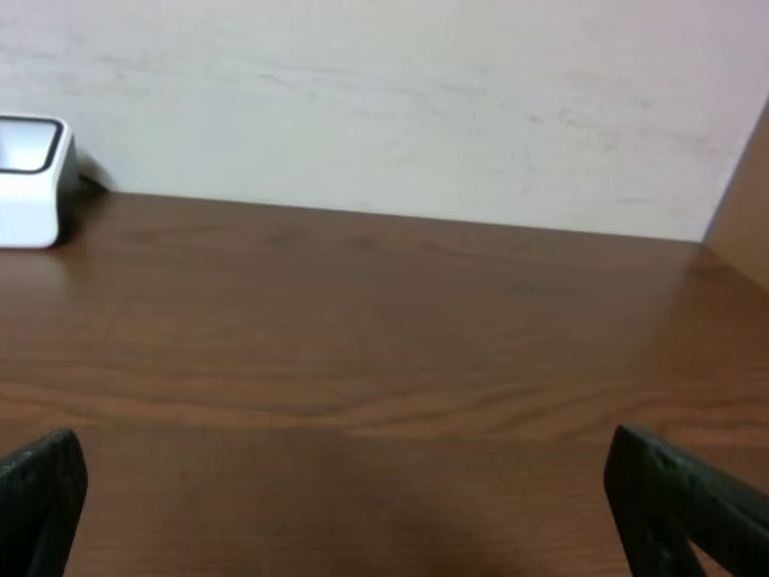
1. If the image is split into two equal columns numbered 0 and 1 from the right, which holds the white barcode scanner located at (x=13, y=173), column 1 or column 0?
column 1
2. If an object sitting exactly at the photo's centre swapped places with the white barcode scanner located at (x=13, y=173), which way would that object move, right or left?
left
